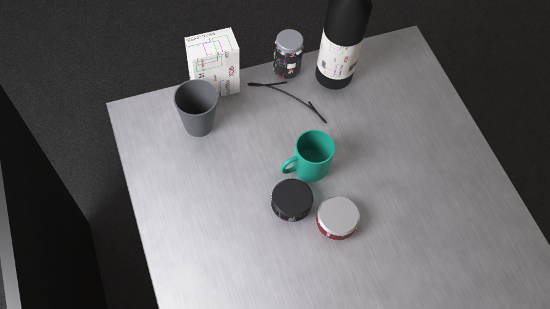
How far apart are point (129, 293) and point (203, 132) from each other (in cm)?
71.0

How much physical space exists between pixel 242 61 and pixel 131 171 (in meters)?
1.02

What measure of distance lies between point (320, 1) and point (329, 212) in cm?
136.7

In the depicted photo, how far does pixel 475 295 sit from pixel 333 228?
0.30m

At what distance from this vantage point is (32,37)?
6.909 feet

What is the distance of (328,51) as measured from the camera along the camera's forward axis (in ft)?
3.96

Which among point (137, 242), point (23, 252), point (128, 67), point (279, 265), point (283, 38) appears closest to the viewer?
point (23, 252)

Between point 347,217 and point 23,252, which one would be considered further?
point 347,217

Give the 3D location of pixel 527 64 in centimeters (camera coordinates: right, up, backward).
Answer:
(97.7, 35.0, -217.3)

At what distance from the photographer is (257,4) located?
2.25 m

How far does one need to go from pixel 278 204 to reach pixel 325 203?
0.309 feet

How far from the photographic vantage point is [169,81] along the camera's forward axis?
204.4cm

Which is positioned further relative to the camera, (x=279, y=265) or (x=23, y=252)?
(x=279, y=265)

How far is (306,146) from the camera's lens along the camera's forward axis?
1.21m

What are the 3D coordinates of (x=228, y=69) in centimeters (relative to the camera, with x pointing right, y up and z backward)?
(-9.9, 18.2, -120.2)

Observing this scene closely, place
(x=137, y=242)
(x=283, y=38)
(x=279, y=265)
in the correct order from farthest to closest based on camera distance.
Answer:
(x=137, y=242) → (x=283, y=38) → (x=279, y=265)

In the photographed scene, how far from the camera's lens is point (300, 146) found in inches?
46.96

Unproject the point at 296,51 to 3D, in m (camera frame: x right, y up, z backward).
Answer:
(0.048, 0.226, -1.232)

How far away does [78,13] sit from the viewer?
2175 mm

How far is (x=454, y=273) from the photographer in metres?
1.11

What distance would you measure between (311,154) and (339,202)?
13.8cm

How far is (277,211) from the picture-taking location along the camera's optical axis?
3.691 feet

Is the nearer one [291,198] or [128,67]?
[291,198]
